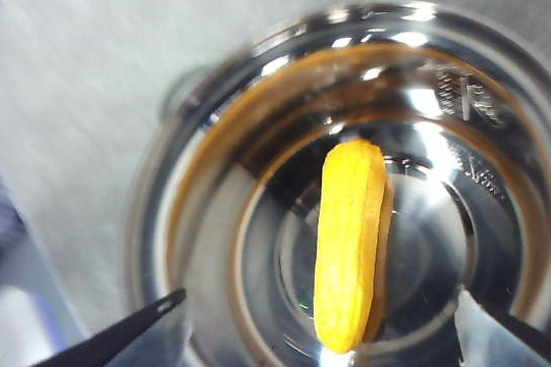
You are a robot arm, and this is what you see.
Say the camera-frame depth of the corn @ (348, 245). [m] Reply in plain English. Looking through the camera, the corn @ (348, 245) is about 0.265 m away.
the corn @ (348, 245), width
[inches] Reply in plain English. The breadth of the corn @ (348, 245) is about 1.4 in.
